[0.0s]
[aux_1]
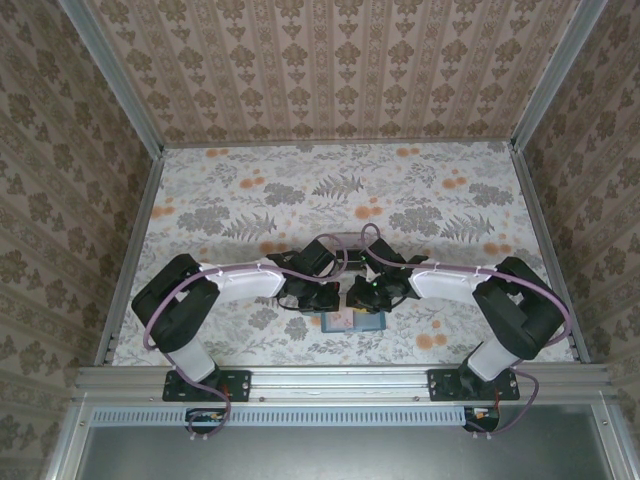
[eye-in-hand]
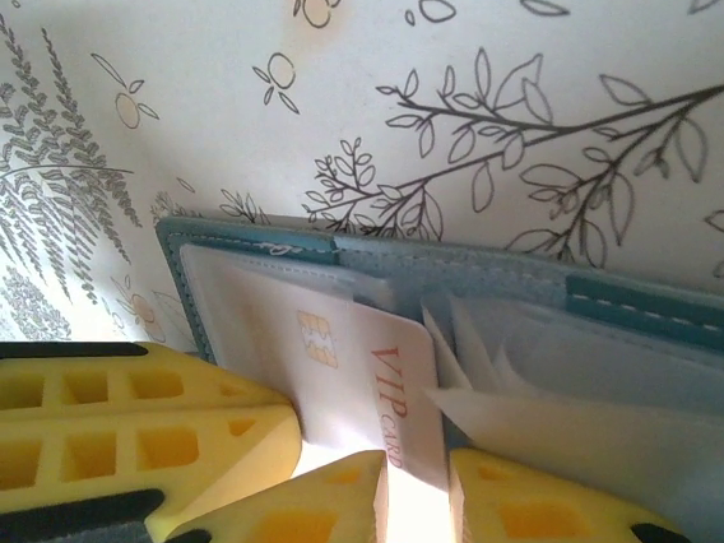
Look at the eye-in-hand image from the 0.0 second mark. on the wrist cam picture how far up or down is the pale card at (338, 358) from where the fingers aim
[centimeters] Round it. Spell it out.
two centimetres up
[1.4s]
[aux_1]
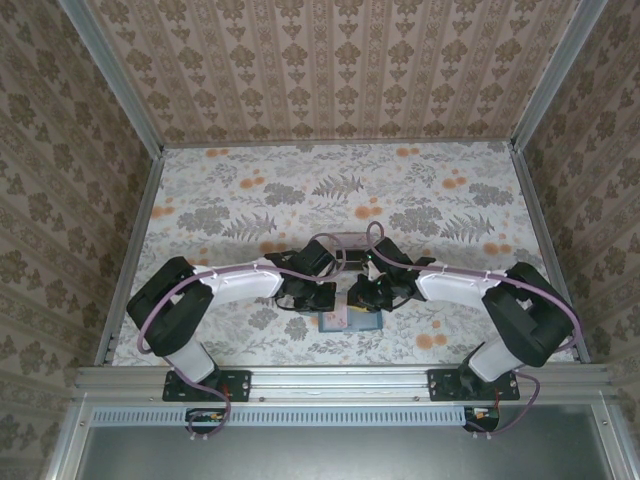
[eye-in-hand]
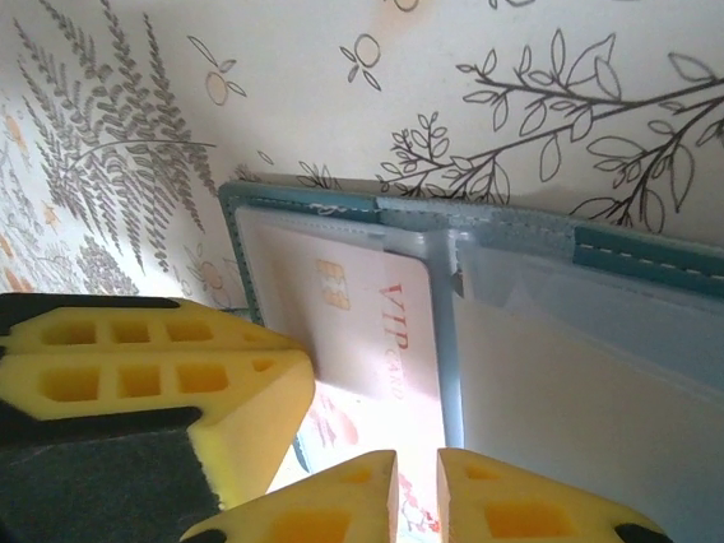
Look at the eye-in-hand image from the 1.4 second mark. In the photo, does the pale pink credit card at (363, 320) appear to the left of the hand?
yes
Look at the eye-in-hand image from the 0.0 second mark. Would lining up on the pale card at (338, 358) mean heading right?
no
